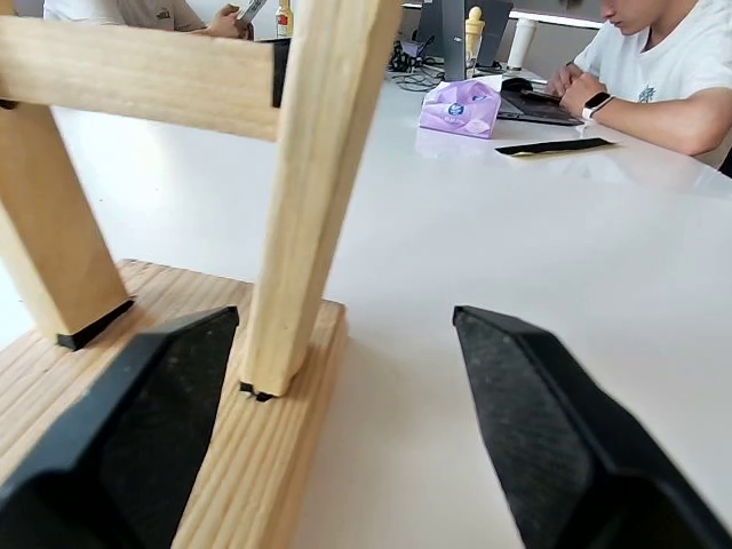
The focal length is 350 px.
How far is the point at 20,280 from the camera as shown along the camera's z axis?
0.137 m

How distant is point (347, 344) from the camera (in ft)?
0.662

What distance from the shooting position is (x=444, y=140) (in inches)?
21.89

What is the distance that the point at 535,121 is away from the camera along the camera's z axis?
2.337ft

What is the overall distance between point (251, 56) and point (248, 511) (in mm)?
136

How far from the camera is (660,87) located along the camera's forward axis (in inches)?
28.65

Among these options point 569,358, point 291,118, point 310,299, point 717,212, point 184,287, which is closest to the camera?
point 569,358

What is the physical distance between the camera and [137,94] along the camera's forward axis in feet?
0.337

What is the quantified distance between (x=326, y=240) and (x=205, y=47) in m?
0.061

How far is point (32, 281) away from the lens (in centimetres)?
13.5

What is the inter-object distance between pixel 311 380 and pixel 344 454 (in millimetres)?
36

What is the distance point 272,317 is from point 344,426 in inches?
2.82

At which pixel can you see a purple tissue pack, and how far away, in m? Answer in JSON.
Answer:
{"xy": [460, 104], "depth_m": 0.557}

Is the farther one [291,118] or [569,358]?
[291,118]

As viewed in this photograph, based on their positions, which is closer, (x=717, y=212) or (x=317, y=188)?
(x=317, y=188)

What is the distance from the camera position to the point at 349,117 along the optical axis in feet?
0.290

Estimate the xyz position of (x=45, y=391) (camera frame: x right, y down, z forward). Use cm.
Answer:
(-12.2, 3.8, 13.5)

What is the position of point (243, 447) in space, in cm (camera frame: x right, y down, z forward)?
(-4.2, 5.6, 12.8)
